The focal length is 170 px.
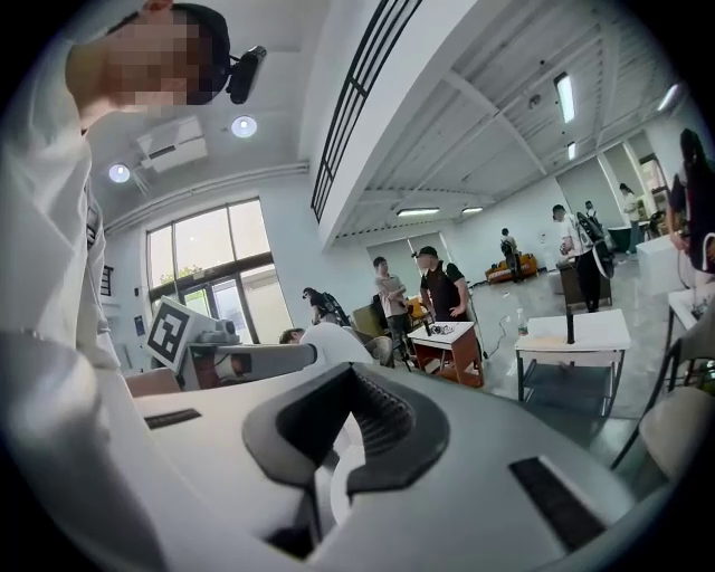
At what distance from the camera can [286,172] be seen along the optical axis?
154.98 inches

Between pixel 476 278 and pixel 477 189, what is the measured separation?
8.933 feet

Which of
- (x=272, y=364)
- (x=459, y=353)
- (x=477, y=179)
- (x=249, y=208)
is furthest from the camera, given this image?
(x=249, y=208)

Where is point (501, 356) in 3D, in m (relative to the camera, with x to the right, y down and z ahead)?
(1.901, 1.003, 1.669)

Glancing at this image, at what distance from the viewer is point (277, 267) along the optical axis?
3.71 meters

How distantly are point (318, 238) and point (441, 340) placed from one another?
3510 millimetres

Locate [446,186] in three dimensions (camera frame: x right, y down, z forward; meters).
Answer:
(1.941, -1.995, 3.050)

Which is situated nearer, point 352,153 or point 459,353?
point 459,353

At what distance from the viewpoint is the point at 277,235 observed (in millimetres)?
3799

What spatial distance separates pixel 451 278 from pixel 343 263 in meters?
2.92

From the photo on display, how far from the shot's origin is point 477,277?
472.0 cm

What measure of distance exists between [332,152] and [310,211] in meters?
1.95

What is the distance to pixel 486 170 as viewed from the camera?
2.60m

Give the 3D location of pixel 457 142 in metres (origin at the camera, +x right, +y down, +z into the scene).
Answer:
(1.423, -1.908, 1.729)

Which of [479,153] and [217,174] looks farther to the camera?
[217,174]

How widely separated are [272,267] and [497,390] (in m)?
4.62

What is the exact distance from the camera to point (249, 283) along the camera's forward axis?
365.8 centimetres

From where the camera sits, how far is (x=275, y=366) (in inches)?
6.05

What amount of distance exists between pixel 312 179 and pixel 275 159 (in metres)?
1.07

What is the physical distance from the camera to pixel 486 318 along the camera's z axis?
2.84 metres

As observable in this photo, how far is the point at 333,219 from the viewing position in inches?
109.74

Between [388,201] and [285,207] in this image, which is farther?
[285,207]

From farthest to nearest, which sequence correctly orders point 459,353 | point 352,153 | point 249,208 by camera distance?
point 249,208
point 352,153
point 459,353
